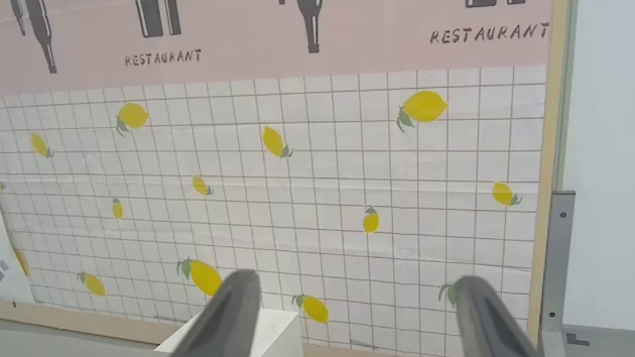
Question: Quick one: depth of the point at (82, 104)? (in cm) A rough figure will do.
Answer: 108

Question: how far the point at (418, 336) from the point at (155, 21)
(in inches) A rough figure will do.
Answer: 30

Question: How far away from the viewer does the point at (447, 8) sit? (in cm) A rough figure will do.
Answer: 77

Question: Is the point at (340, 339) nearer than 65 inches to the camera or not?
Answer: Yep

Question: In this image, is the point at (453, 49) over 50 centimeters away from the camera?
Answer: Yep

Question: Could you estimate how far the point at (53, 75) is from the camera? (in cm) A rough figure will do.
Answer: 109

